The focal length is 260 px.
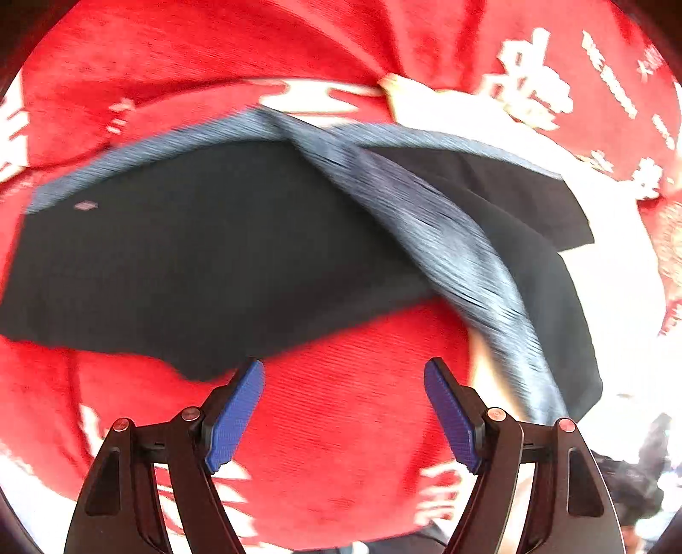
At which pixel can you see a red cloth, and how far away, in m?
(350, 448), 0.144 m

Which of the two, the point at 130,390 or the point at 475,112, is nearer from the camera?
the point at 130,390

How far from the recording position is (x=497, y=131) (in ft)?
0.885

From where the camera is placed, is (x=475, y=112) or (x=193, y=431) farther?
(x=475, y=112)

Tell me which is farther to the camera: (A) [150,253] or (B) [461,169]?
(B) [461,169]

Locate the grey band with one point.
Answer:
(448, 239)

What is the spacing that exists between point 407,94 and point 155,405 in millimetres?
377

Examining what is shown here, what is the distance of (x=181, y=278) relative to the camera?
0.147m

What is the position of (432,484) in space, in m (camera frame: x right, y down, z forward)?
(0.069, 0.155, 0.145)

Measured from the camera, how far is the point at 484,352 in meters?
0.169

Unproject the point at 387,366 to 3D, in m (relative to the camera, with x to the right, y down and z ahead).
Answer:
(0.030, 0.058, 0.161)

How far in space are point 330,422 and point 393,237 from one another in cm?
12.8

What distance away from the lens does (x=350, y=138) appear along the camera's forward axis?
0.683ft

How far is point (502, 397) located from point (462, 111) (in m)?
0.323

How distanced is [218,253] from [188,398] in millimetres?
97

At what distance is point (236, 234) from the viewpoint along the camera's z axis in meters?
0.163

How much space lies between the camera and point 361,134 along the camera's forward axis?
21.3 cm

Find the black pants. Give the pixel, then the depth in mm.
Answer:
(205, 256), 155 mm

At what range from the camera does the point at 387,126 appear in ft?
0.729

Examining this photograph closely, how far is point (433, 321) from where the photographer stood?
0.573 feet
